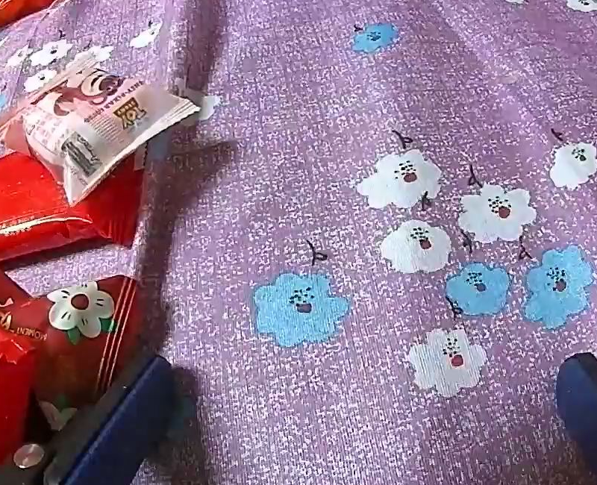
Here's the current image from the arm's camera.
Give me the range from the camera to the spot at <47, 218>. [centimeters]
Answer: That's 13.9cm.
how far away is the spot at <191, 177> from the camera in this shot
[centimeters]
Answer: Approximately 16.1cm.
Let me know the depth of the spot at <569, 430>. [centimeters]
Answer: It's roughly 9.0cm from the lens.
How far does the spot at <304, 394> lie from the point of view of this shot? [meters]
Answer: 0.113m, roughly.
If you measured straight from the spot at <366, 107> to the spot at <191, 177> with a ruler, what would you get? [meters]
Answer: That's roughly 0.071m.
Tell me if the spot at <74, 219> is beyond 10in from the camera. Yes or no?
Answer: no
